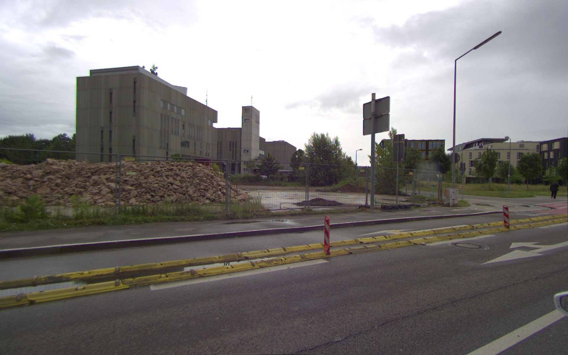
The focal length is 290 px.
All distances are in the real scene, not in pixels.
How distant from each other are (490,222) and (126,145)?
7187cm

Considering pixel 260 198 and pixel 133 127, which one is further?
pixel 133 127

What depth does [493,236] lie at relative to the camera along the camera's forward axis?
7691 mm

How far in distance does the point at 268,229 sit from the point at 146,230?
127 inches

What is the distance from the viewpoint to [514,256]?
18.7 ft

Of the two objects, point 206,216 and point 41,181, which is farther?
point 41,181

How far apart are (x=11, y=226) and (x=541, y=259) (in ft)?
38.9

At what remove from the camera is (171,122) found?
77644mm

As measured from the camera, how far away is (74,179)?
1504 cm

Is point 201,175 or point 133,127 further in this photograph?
point 133,127

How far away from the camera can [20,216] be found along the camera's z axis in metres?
7.72

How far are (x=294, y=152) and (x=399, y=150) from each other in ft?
143

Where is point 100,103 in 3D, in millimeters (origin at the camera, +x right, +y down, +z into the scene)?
(-43228, -17057, 67843)

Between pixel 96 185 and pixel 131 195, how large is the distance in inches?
75.9

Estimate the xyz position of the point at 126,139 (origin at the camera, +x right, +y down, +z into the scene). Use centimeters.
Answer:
(-3656, -876, 6648)

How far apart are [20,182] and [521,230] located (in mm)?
20953

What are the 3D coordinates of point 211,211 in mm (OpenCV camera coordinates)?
(-2599, 1069, 10198)

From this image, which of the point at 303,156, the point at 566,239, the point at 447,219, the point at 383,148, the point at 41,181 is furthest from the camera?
the point at 303,156

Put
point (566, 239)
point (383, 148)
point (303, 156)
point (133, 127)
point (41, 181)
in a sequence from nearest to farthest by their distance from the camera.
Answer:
1. point (566, 239)
2. point (41, 181)
3. point (383, 148)
4. point (303, 156)
5. point (133, 127)

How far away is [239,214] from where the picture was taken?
10429 mm

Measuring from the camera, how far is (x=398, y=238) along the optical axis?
7.48 m

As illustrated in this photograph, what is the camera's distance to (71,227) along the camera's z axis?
299 inches

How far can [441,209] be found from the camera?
13369mm
